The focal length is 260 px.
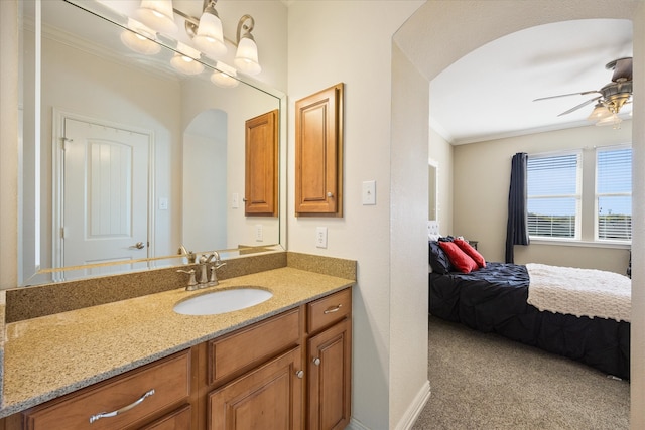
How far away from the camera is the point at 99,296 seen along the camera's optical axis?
1.02 metres

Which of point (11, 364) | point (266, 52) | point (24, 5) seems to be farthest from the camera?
point (266, 52)

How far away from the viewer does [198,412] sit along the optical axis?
2.61 ft

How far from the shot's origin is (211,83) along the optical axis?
143cm

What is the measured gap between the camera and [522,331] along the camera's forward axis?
233 cm

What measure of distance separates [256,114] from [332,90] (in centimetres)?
51

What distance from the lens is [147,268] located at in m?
1.17

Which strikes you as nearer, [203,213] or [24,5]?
[24,5]

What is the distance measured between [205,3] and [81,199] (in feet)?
3.51

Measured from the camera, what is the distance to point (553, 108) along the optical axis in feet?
11.4

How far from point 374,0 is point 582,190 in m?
4.62

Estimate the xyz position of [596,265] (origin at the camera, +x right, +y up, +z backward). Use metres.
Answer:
(4.03, -0.74, -3.90)

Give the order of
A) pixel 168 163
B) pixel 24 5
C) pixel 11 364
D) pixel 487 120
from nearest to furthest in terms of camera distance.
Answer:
1. pixel 11 364
2. pixel 24 5
3. pixel 168 163
4. pixel 487 120

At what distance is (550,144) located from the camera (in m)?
4.25

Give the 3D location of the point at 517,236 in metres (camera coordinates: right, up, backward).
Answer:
(3.26, -0.35, -4.42)

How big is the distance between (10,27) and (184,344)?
3.75 ft

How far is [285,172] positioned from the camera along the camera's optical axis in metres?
1.78

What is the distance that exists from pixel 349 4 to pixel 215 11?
0.71 m

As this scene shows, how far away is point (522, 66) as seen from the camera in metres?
2.54

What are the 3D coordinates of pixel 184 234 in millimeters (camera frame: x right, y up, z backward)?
(-703, -98, -1353)

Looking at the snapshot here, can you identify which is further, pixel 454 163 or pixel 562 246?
pixel 454 163

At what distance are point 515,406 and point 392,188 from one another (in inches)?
64.8

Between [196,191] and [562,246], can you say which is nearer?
[196,191]
